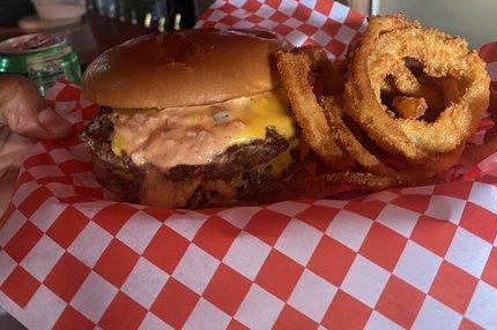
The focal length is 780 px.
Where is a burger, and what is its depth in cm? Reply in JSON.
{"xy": [191, 118], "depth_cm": 42.2}
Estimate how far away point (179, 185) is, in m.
0.411
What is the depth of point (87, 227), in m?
0.365
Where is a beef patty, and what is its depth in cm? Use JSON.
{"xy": [220, 167], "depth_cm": 41.6}
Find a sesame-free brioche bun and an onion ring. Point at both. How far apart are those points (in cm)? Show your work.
Sesame-free brioche bun: pixel (184, 68), depth ≈ 42.5 cm
Onion ring: pixel (435, 65), depth ≈ 43.9 cm
Offset in the image plane ≈ 14.0 cm
Depth offset = 43.9 - 42.5 = 1.4 cm
Straight-line distance = √(offset in the image plane² + depth offset²) = √(14.0² + 1.4²) = 14.1 cm
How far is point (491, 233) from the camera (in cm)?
34.9
